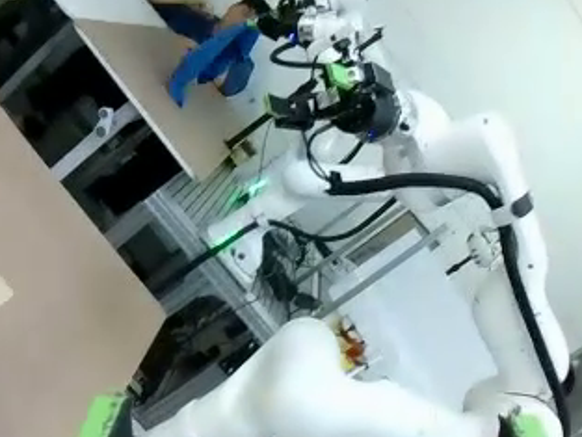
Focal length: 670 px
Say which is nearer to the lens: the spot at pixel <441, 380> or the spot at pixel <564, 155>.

the spot at pixel <441, 380>

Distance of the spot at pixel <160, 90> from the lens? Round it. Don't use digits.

two hundred one centimetres

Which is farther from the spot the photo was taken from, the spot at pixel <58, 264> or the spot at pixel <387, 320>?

the spot at pixel <387, 320>

